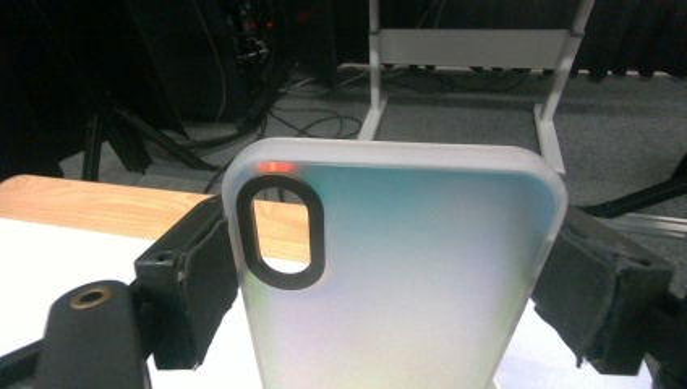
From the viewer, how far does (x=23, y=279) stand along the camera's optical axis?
37.1 centimetres

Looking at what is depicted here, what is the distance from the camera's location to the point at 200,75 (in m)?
1.440

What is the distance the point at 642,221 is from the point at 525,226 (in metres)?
1.424

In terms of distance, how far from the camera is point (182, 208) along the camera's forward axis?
0.460m

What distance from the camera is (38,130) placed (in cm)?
122.9

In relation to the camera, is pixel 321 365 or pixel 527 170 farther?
pixel 321 365

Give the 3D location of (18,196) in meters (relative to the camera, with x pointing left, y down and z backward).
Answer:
(0.462, 0.005, -0.499)

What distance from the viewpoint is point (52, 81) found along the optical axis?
1.233 m

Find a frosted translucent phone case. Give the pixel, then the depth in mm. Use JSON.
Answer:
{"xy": [405, 276], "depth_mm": 80}

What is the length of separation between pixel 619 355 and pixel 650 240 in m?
1.384

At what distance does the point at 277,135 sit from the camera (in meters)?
1.680

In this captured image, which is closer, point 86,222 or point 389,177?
point 389,177

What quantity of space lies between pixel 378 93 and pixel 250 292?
1636 millimetres

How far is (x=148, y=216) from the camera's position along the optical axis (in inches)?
17.80

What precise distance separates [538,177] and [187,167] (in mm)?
1651

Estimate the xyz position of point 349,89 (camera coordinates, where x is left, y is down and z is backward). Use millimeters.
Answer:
(-35, -564, -1920)

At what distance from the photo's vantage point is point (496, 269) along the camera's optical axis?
0.078 metres

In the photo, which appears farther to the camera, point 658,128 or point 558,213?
point 658,128
